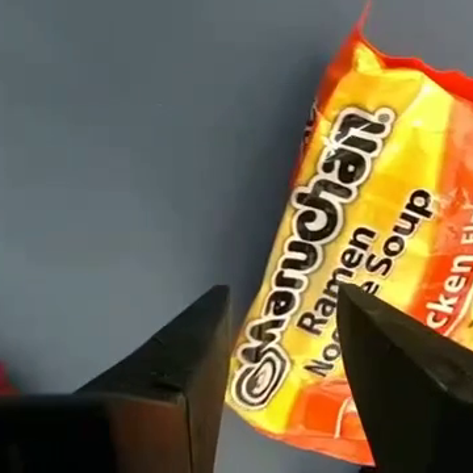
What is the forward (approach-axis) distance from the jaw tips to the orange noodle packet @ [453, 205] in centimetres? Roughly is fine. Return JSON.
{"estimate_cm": 3}
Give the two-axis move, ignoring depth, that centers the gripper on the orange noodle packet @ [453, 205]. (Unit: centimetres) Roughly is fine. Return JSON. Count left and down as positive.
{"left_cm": -5, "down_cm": -2}
